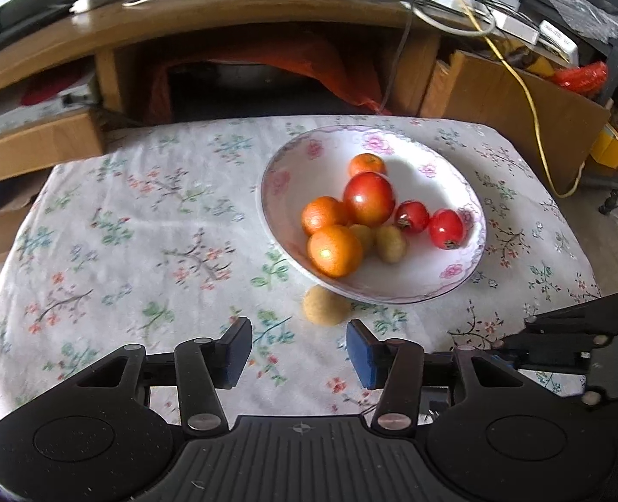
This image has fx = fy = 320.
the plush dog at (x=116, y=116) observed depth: No plush dog visible.
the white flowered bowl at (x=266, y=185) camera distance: 23.6 cm.
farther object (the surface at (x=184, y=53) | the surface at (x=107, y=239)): The surface at (x=184, y=53).
